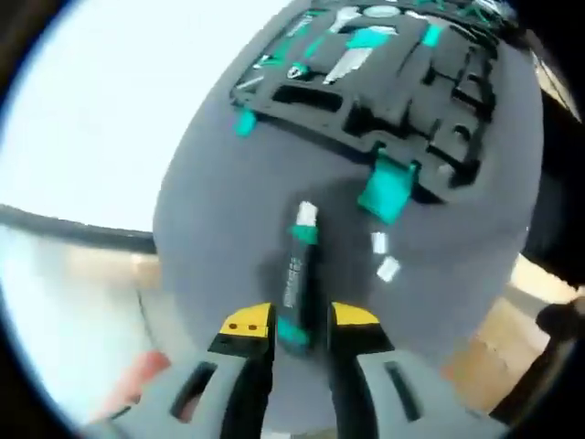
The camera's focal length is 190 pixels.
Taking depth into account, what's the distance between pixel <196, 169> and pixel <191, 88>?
It comes to 27.2 centimeters.
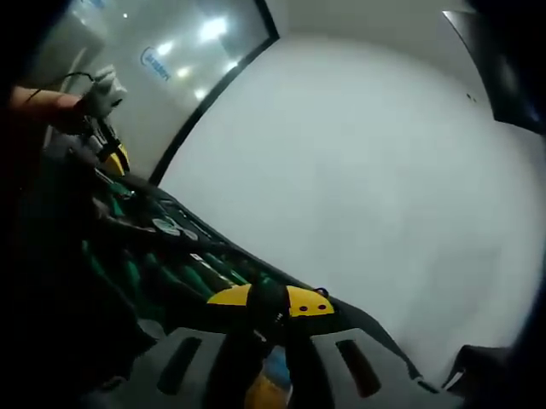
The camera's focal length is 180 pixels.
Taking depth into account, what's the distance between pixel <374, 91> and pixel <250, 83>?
It comes to 73.6 centimeters.
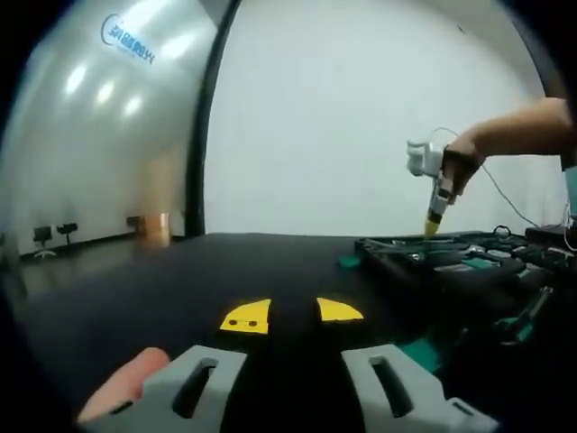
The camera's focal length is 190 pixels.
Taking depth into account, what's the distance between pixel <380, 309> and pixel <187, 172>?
It comes to 68.7 centimeters.
